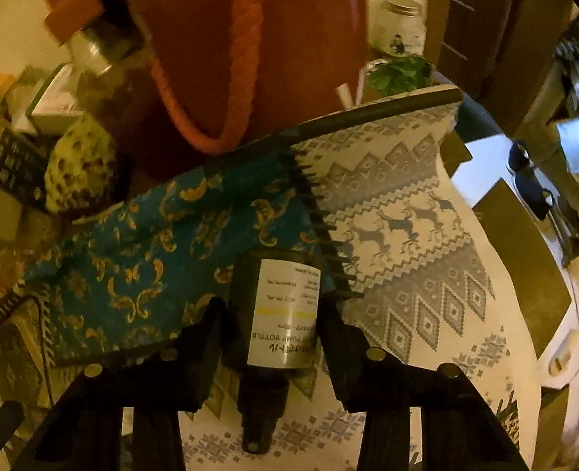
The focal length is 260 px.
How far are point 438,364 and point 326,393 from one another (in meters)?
0.060

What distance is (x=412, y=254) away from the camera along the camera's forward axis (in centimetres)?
12.7

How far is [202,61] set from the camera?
92 mm

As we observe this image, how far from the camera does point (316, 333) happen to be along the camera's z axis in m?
0.106

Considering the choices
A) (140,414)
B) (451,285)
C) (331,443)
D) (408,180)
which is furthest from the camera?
(408,180)

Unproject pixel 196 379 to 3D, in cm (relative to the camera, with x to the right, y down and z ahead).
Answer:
(-2.8, 4.4, 6.6)

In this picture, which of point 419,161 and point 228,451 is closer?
point 228,451

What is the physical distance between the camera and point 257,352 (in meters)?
0.092

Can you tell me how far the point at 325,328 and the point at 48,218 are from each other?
250 millimetres

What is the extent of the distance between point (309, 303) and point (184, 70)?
4.84 inches

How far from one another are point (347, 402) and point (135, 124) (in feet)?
0.651

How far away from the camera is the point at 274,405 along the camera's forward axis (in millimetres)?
91

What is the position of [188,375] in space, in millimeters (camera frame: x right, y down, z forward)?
(-30, 43, 66)

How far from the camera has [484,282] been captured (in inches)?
4.52

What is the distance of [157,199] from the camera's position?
0.134 metres

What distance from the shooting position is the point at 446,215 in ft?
0.432

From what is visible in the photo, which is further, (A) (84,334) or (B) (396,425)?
(A) (84,334)

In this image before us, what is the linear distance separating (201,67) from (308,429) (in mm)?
182

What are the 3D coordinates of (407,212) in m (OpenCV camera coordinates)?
(0.067, -0.013, 0.136)

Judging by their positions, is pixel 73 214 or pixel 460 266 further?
pixel 73 214

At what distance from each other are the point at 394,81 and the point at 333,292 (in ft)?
1.248

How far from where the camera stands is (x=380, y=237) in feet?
0.436

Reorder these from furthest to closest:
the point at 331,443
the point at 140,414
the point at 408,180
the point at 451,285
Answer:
the point at 408,180
the point at 451,285
the point at 331,443
the point at 140,414
